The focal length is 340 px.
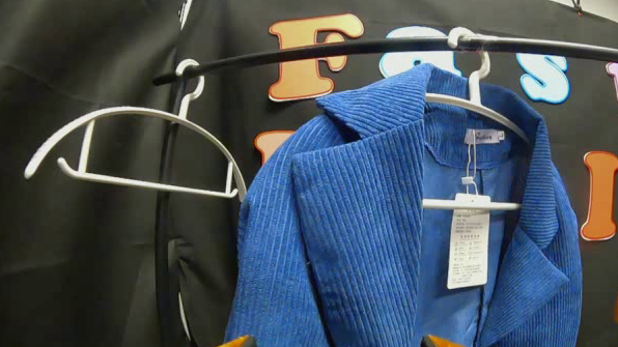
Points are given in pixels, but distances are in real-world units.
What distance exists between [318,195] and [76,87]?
0.63 metres

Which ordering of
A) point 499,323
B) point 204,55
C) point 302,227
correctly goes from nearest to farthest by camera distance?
1. point 302,227
2. point 499,323
3. point 204,55

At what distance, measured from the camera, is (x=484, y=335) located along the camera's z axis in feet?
0.77

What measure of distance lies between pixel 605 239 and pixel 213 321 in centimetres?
115.2

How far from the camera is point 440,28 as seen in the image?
84.6 cm

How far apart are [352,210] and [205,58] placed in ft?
3.08

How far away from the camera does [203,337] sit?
2.623 ft

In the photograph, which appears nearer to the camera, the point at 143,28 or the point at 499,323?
the point at 499,323

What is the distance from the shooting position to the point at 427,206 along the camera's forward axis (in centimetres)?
23.2

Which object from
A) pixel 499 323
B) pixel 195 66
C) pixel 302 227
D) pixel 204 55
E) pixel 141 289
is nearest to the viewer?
pixel 302 227

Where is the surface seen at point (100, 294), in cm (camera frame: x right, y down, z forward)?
(-45.7, 28.3, 56.4)

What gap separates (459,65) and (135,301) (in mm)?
1094

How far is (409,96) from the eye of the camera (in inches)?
7.71

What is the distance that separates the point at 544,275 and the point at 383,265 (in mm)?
179

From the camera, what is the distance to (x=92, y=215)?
1.912 ft

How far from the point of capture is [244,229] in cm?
17.0

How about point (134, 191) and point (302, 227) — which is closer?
point (302, 227)

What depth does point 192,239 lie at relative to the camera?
83.3 centimetres

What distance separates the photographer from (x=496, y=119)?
263 millimetres

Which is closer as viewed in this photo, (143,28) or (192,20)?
(143,28)

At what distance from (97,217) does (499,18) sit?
125.9cm

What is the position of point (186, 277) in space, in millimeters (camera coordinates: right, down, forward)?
(-337, 310, 812)

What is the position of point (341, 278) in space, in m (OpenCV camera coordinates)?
(0.016, 0.059, 0.157)
